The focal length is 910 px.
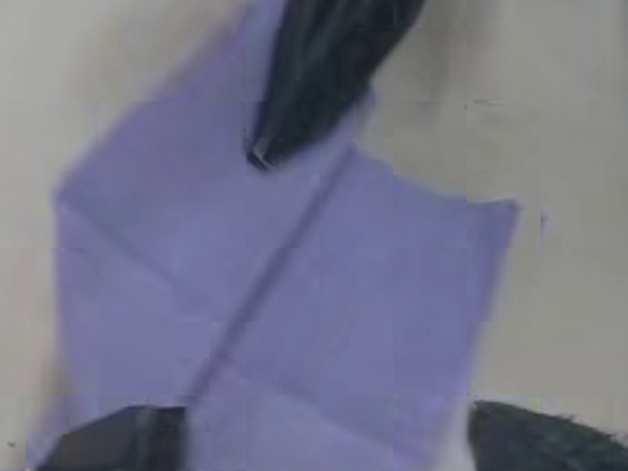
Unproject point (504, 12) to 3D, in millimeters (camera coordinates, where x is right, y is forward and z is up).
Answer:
(56, 286, 66)

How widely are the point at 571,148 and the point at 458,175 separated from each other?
34 mm

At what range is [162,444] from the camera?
0.252 feet

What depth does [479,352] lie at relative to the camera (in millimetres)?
197

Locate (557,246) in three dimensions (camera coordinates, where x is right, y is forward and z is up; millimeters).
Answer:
(58, 221, -3)

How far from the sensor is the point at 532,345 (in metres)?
0.20

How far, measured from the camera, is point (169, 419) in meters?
0.08

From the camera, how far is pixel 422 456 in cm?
17.8

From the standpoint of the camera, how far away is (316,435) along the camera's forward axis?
0.18 m

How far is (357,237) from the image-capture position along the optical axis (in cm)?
21.4

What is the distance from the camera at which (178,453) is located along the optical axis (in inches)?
3.06

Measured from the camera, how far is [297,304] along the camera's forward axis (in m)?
0.20

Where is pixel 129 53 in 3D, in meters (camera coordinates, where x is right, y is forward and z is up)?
(-0.050, 0.248, 0.048)

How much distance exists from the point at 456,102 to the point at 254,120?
96mm
